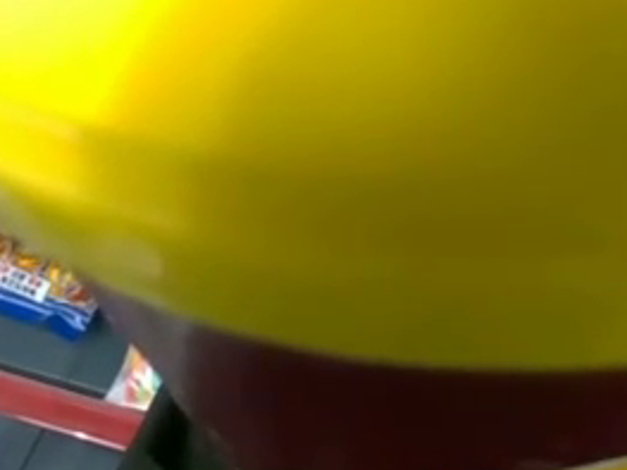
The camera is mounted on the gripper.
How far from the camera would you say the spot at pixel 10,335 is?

around 0.673 meters

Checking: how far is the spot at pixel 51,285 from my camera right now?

around 0.676 meters

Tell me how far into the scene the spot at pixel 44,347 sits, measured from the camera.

around 0.667 meters

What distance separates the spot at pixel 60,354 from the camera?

around 0.663 meters

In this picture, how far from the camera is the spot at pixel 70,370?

around 0.656 meters

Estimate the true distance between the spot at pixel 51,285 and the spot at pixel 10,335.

around 0.054 meters

